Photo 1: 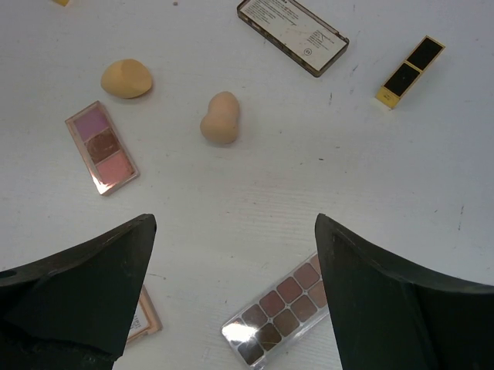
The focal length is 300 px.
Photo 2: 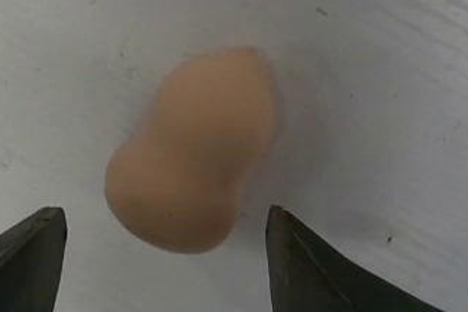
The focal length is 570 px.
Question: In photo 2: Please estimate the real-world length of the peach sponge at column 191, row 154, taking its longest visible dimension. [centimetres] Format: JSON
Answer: {"answer_cm": 5.7}

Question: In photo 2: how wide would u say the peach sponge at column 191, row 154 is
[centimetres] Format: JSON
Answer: {"answer_cm": 3.1}

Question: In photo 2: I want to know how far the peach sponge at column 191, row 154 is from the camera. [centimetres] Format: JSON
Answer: {"answer_cm": 14.3}

